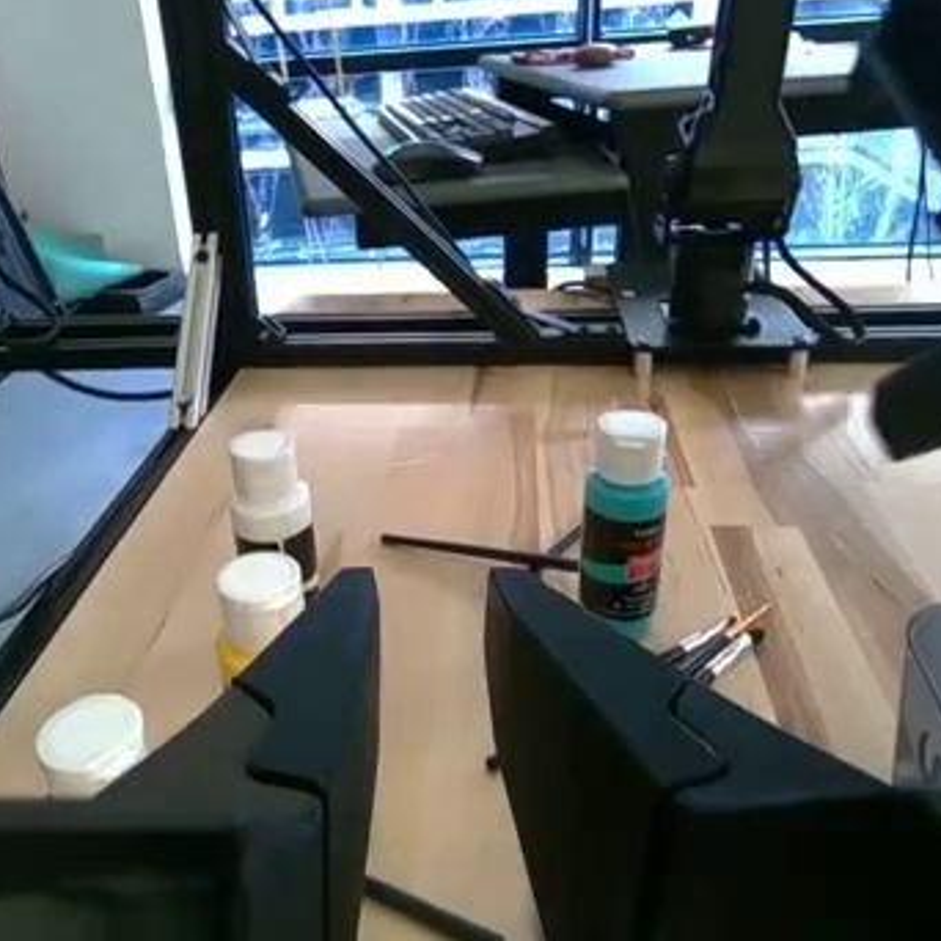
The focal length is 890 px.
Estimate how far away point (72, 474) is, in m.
2.43
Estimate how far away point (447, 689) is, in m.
0.37
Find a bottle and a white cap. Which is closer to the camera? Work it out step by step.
Bottle: at (625, 482), depth ≈ 35.7 cm
White cap: at (94, 733), depth ≈ 22.5 cm
Depths: 22.5 < 35.7
Closer: white cap
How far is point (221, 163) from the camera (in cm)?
64.3
